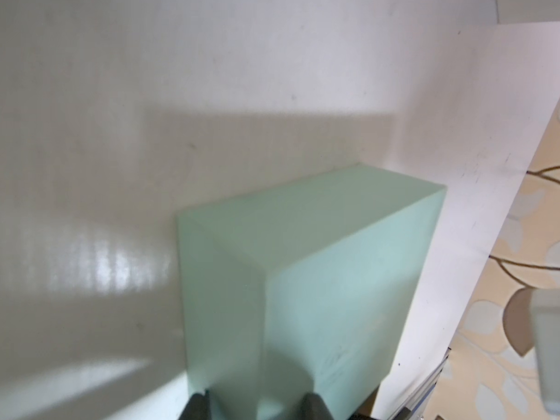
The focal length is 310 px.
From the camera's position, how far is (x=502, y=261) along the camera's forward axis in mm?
567

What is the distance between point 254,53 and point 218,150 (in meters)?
0.02

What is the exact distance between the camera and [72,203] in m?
0.06

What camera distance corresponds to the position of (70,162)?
0.06 meters

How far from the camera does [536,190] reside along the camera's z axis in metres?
0.54

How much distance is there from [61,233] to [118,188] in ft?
0.05

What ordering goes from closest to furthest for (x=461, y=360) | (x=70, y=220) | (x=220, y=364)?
(x=70, y=220) < (x=220, y=364) < (x=461, y=360)

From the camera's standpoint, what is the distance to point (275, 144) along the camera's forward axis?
0.09m

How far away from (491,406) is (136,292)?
2.365 feet

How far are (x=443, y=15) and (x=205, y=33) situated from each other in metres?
0.12

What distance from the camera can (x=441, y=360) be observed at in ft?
1.79

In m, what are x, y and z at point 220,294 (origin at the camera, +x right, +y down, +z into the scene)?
(-0.015, 0.019, 0.074)

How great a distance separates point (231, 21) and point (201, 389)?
0.317 feet

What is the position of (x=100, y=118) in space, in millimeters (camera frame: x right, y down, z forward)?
(-35, -17, 59)

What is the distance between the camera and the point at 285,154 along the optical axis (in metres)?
0.10

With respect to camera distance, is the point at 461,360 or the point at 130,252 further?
the point at 461,360

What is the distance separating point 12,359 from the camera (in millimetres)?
61

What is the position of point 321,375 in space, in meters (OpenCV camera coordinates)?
(0.013, 0.048, 0.094)

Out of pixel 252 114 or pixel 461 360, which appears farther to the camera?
pixel 461 360

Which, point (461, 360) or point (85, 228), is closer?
point (85, 228)

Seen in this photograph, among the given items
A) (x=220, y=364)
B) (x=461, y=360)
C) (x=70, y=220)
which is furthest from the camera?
(x=461, y=360)

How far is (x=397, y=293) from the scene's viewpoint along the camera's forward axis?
12.0 centimetres
